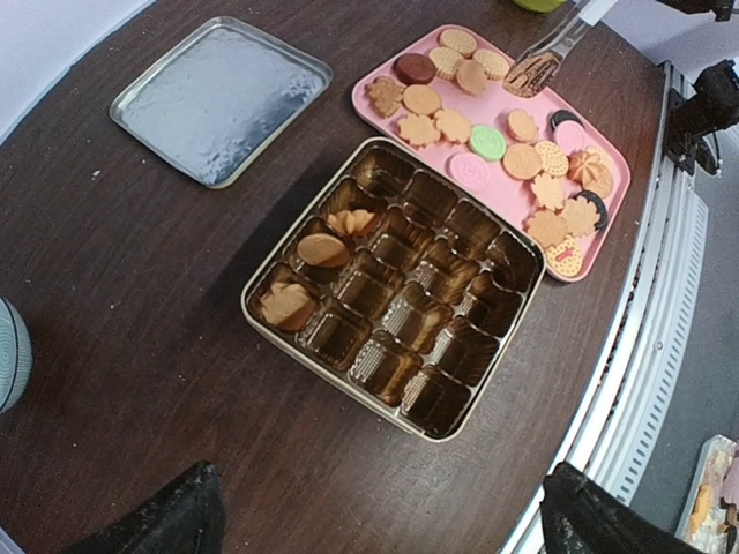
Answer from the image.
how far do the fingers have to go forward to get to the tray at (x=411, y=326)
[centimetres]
21.6 centimetres.
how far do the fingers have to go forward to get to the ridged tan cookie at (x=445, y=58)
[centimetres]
40.8 centimetres.
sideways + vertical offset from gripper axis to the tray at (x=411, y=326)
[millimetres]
Right 23 millimetres / down 73 millimetres.
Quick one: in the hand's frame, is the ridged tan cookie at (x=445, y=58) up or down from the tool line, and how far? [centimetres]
Up 16.9 centimetres.
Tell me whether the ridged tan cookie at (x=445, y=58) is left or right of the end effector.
Right.
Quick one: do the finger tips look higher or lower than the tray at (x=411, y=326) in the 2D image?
Lower.
